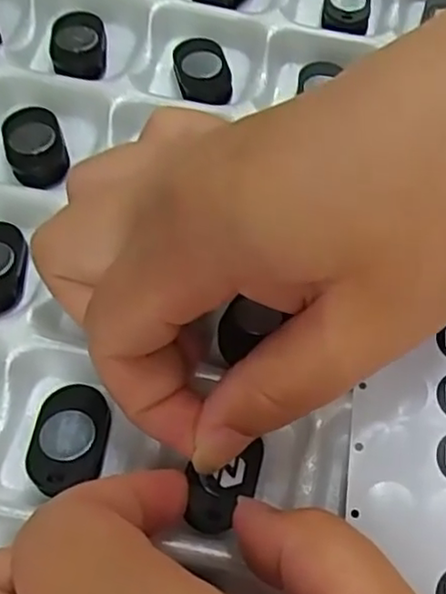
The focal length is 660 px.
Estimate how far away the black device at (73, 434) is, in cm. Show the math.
Endpoints: (77, 384), (53, 497)
True size ≈ 3.0 cm
Size in the image = √((77 - 53)² + (497 - 384)²) = 116 px
Distance from the camera = focal length · true size / size in the image = 660 · 3.0 / 116 = 17.1 cm
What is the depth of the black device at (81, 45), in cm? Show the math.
Endpoints: (78, 12), (78, 78)
True size ≈ 2.3 cm
Size in the image = 78 - 12 = 66 px
Distance from the camera = focal length · true size / size in the image = 660 · 2.3 / 66 = 23.0 cm
